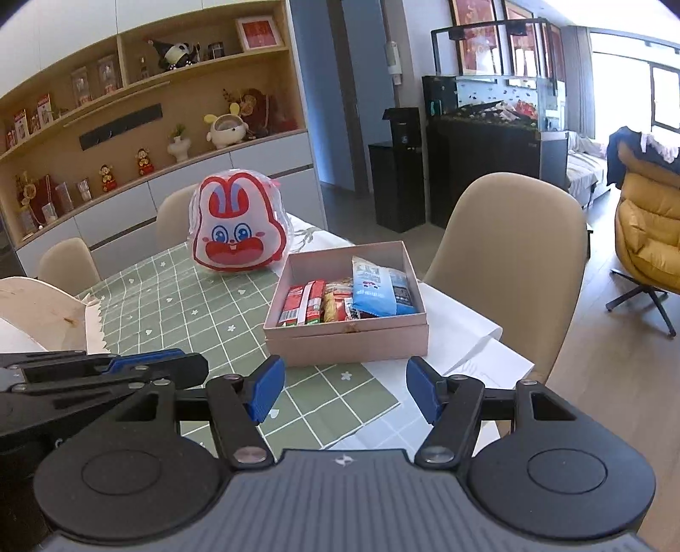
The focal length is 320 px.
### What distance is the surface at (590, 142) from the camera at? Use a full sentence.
In camera coordinates, the surface at (590, 142) has a depth of 275.8 centimetres.

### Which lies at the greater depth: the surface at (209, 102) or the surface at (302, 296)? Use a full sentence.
Of the pair the surface at (209, 102) and the surface at (302, 296), the one farther out is the surface at (209, 102).

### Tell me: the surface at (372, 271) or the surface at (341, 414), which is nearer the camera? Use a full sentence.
Measured from the camera, the closer of the surface at (372, 271) and the surface at (341, 414) is the surface at (341, 414).

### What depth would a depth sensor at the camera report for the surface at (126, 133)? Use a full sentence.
The z-distance from the camera to the surface at (126, 133) is 122.8 centimetres.

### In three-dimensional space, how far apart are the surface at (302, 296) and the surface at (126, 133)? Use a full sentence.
The vector from the surface at (302, 296) to the surface at (126, 133) has a length of 156.8 centimetres.

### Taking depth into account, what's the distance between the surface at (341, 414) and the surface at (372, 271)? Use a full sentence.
The segment joining the surface at (341, 414) and the surface at (372, 271) has a length of 21.5 centimetres.

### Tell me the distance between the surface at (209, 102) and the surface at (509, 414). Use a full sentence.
The vector from the surface at (209, 102) to the surface at (509, 414) has a length of 184.0 centimetres.

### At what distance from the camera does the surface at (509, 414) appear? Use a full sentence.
Measured from the camera, the surface at (509, 414) is 7.5 centimetres away.

